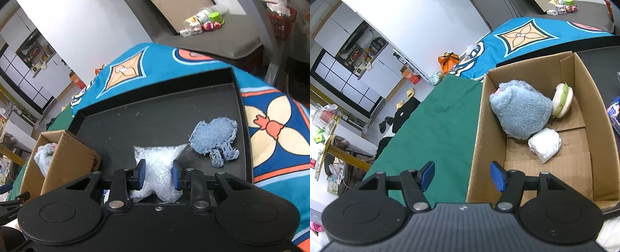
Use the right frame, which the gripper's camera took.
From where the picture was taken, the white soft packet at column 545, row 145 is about 16.4 centimetres away.
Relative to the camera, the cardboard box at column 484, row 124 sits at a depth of 17.4 centimetres.
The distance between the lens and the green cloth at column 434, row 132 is 38.8 centimetres.
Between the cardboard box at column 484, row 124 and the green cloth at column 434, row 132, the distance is 23.8 centimetres.
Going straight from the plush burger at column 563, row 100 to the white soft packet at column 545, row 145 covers 6.8 centimetres.
